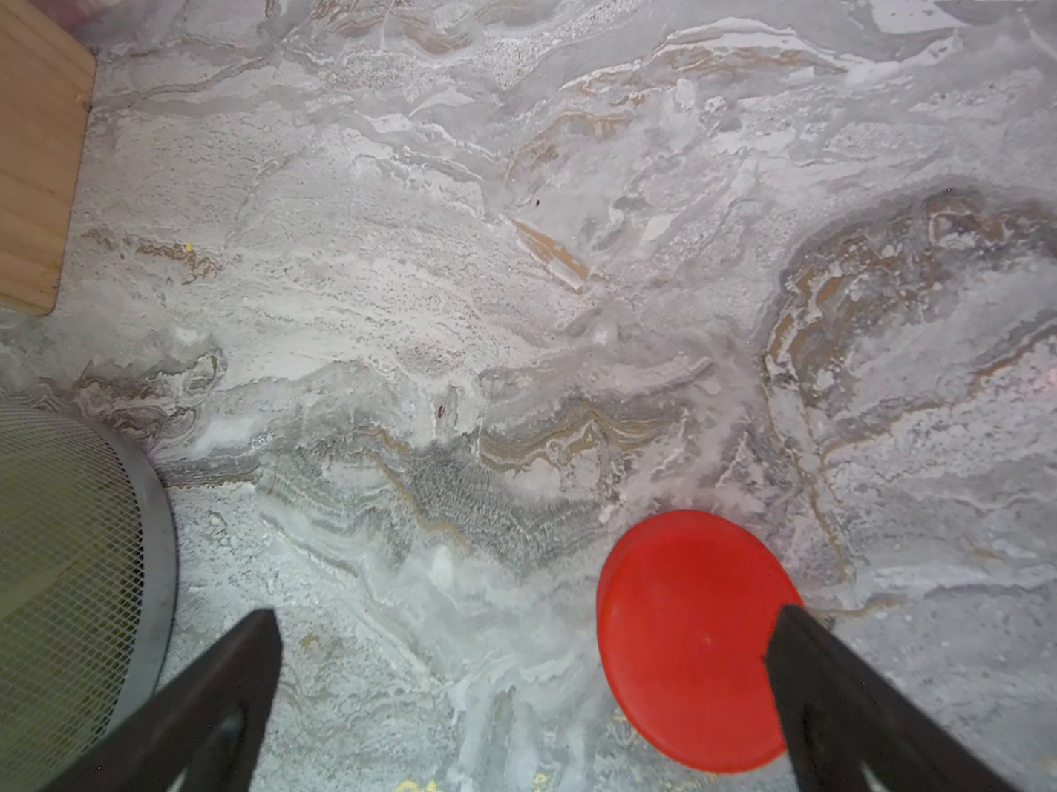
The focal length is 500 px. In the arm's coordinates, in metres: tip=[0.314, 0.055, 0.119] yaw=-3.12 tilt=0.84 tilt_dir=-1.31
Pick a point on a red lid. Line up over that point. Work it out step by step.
Red lid: pixel (692, 591)
Spot straight below the gripper: (589, 591)
Gap right in the picture ≈ 0.036 m
Gap up in the picture ≈ 0.003 m
Picture right, in the arm's axes = (cos(yaw), sin(yaw)) = (cos(-3.12), sin(-3.12)) = (-1.000, -0.022)
Picture up, in the arm's axes = (-sin(yaw), cos(yaw)) = (0.022, -1.000)
Move = gap right · picture right + gap up · picture up = 0.036 · (-1.000, -0.022) + 0.003 · (0.022, -1.000) = (-0.036, -0.004) m
New position = tip + move = (0.314, 0.055) + (-0.036, -0.004) = (0.278, 0.051) m
Distance to move = √((-0.036)² + (-0.004)²) = 0.036 m
Lined up before the move (within 0.02 m)? 0.036 ≥ 0.02, so no
